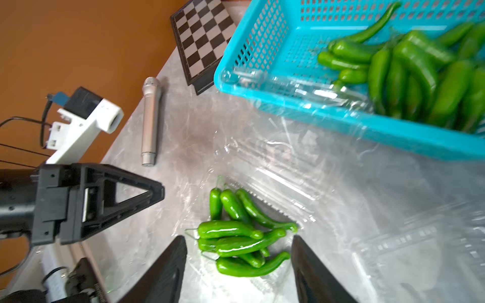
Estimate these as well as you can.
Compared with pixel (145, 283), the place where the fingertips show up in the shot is higher.
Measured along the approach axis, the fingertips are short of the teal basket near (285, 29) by 36 cm.
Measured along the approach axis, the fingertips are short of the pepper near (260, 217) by 12 cm.
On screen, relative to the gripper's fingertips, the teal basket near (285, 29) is higher.
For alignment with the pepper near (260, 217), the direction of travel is right.
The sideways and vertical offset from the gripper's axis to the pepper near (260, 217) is 3 cm to the right and 11 cm down.
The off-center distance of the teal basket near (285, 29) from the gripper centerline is 10 cm to the right.
